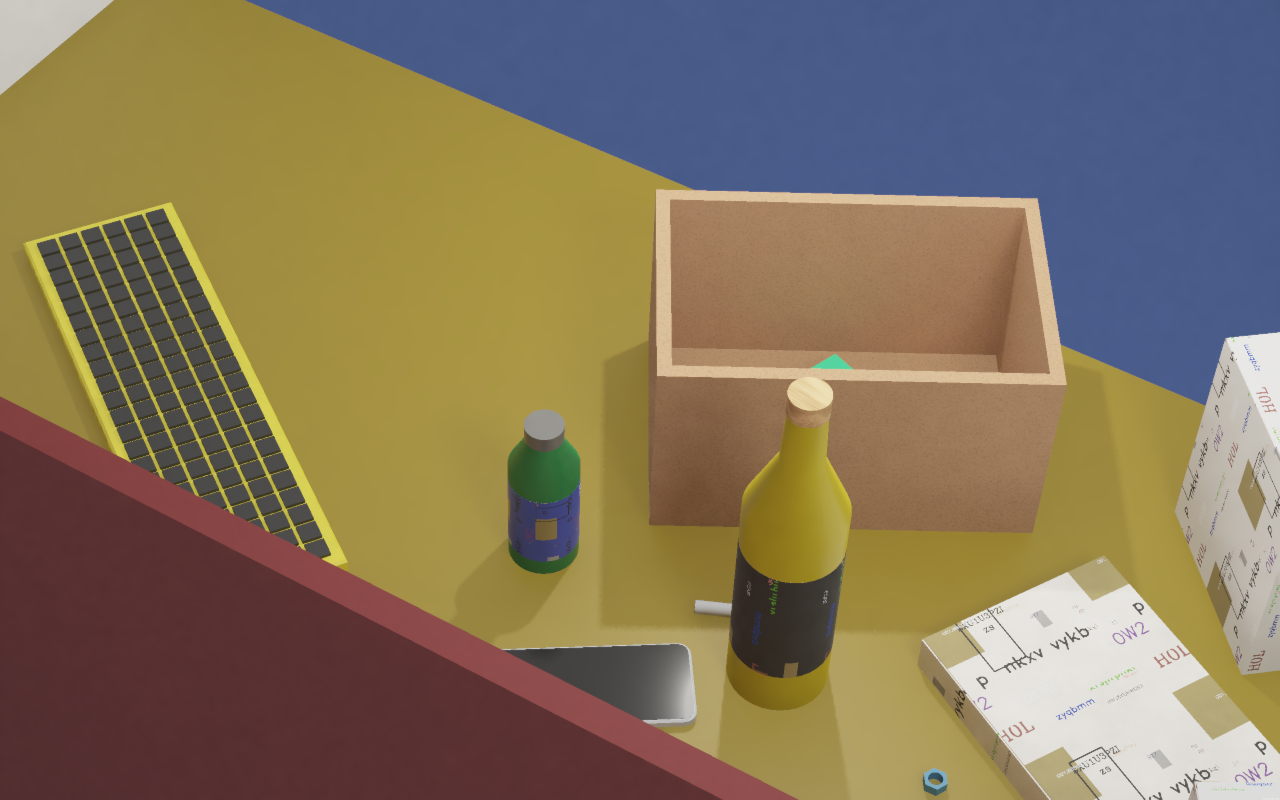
Check whether the bottle at pixel (543, 496) measures more than 0.023 m from side to side. True or false?
True
The keyboard at pixel (174, 372) to the bottle at pixel (543, 496), how far?
0.36 m
